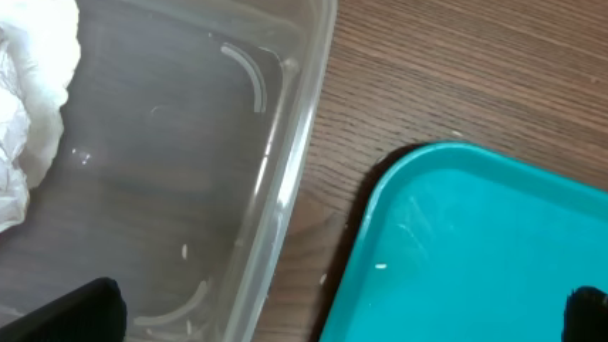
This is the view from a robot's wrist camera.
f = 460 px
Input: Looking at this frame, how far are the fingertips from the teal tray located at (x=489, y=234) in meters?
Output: My estimate: 0.186 meters.
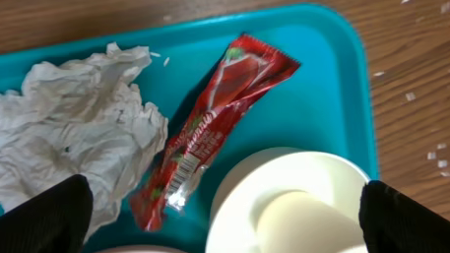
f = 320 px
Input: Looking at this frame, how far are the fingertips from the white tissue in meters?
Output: My estimate: 0.148 meters.
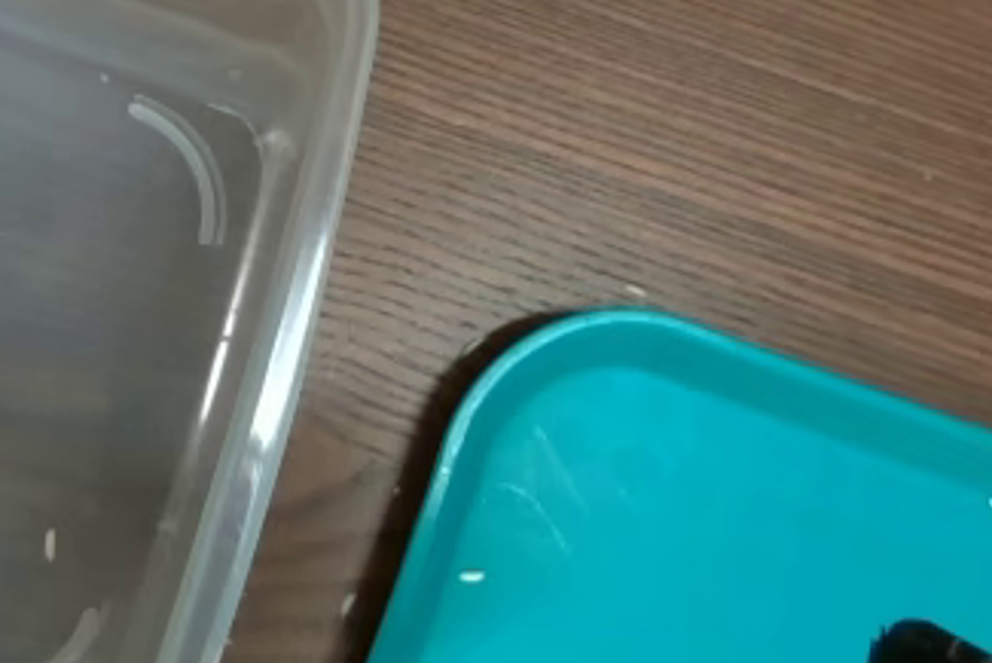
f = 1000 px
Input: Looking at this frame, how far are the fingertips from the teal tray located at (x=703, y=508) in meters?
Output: My estimate: 0.186 meters.
